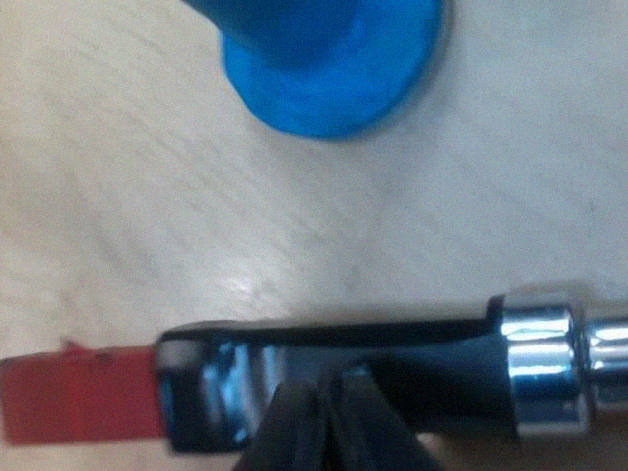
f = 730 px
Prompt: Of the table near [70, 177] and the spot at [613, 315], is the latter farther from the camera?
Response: No

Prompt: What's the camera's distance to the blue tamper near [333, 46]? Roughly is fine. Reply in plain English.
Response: It's 14 cm away.

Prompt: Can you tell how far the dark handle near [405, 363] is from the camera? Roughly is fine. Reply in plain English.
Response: It's about 12 cm away.

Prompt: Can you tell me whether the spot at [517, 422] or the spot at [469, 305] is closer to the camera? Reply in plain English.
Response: the spot at [517, 422]

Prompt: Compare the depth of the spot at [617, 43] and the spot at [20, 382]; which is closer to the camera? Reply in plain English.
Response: Pretty sure it's the spot at [617, 43].

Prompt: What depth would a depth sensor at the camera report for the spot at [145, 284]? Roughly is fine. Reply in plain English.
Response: The depth is 18 cm.

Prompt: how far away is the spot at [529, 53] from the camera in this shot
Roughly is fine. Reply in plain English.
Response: About 14 cm.

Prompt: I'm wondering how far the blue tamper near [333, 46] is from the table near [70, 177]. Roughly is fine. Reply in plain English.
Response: It's about 9 cm.

